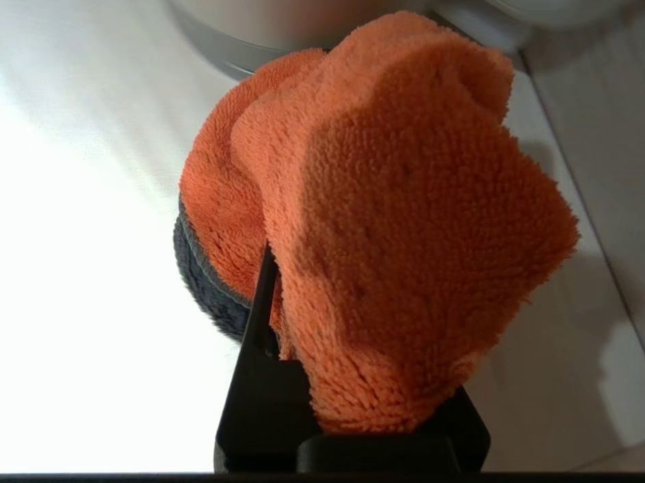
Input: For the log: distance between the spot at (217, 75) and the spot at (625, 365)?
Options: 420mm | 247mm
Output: 247mm
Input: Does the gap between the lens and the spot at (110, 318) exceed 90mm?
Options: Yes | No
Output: Yes
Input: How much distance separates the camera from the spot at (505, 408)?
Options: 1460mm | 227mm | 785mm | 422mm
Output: 227mm
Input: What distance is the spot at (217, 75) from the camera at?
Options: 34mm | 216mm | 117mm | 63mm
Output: 216mm
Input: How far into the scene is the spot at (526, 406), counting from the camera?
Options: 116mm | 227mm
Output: 227mm
